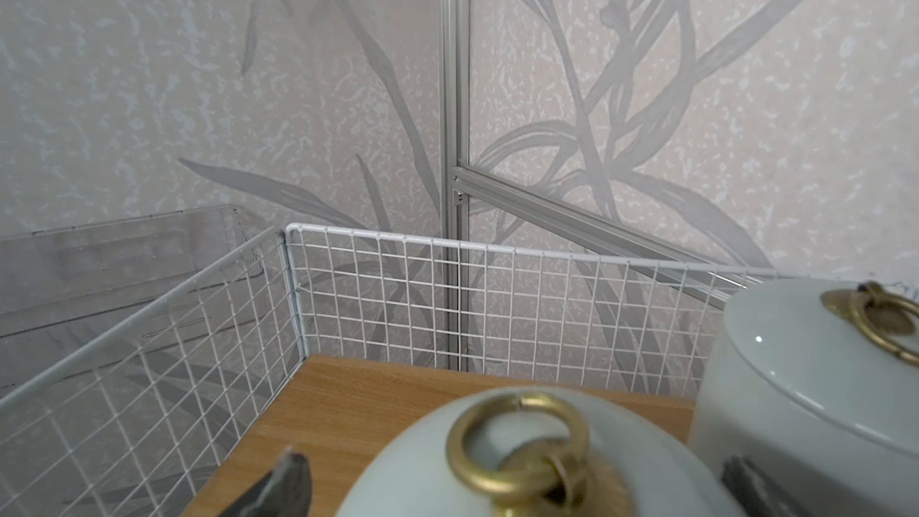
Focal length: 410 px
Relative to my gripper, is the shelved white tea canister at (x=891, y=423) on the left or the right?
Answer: Right.
